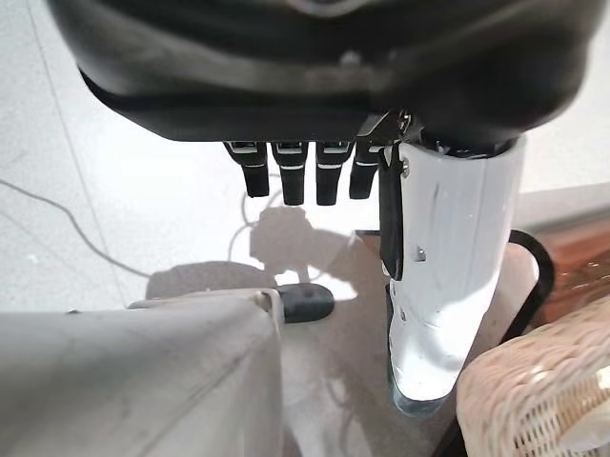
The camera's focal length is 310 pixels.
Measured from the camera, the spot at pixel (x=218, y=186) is 52.1 centimeters away.
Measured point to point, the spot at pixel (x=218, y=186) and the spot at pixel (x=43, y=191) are 28.2 centimeters apart.
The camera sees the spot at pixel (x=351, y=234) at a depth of 53.3 centimeters.
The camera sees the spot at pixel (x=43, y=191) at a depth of 50.3 centimeters.
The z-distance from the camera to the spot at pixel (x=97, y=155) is 50.9 centimeters.
